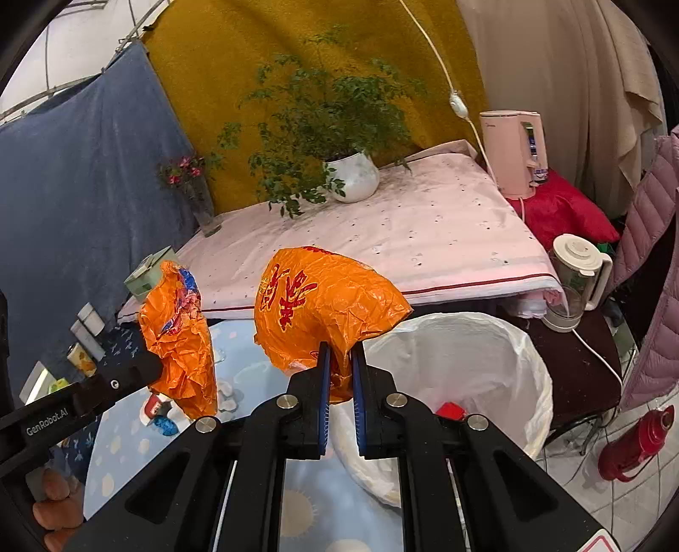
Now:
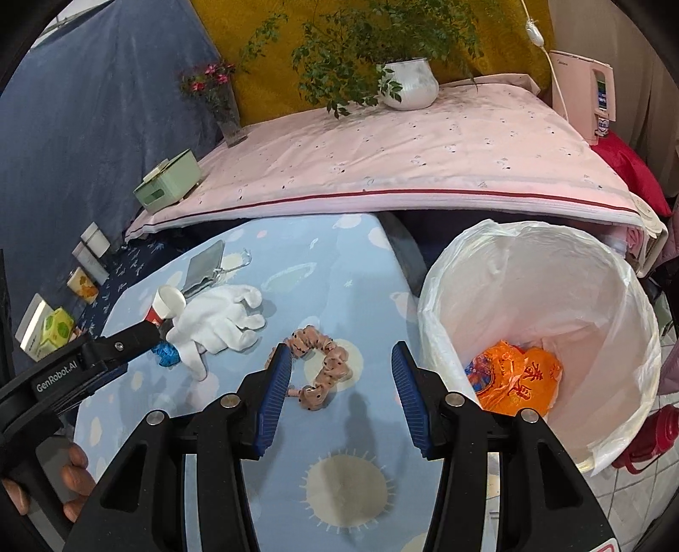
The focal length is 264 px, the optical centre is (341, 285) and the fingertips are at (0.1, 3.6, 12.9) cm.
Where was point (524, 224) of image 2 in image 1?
[423, 318]
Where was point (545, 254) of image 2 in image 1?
[449, 336]
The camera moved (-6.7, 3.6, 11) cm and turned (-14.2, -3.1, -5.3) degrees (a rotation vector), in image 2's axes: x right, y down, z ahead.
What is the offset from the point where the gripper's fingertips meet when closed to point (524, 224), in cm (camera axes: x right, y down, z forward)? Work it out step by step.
Same point in image 1: (423, 318)
Lens distortion: too large to triangulate
Depth ≈ 22.4 cm
Right of the camera ≈ 19.4 cm
Down from the camera ≈ -6.4 cm
Offset = (right, down, depth) − fingertips = (19.4, -6.4, 22.4) − (0.1, 3.6, 12.9) = (19.3, -10.0, 9.5) cm
Between the fingers? no
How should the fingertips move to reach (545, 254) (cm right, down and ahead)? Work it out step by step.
Same point in image 1: (449, 336)
Lens distortion: too large to triangulate
Depth ≈ 23.2 cm
Right of the camera ≈ 23.3 cm
Down from the camera ≈ -3.5 cm
Offset = (right, down, depth) − fingertips = (23.3, -3.5, 23.2) − (0.1, 3.6, 12.9) = (23.2, -7.1, 10.3) cm
Between the fingers? no
